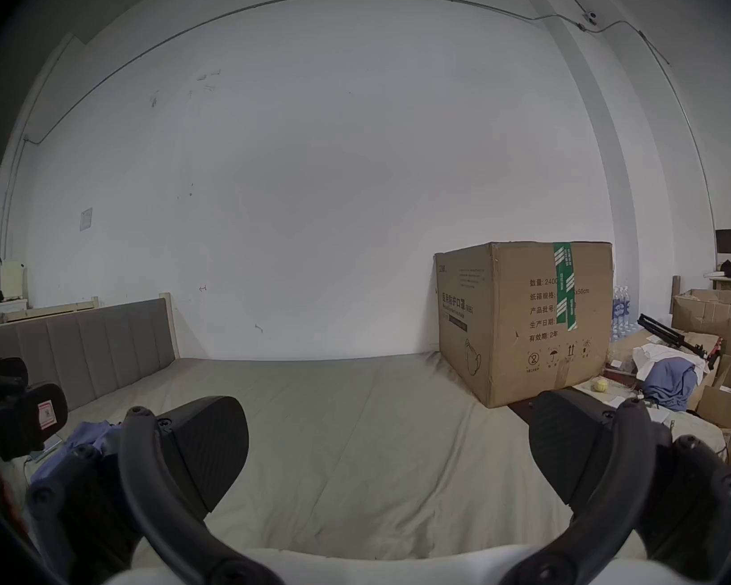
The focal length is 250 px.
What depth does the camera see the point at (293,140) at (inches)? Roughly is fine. 47
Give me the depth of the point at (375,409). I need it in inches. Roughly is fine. 30
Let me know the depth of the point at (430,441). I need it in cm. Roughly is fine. 56
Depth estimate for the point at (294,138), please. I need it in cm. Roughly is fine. 119
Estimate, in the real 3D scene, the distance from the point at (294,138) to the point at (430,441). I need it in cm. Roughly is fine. 147
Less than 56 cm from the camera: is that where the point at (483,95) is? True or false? False.
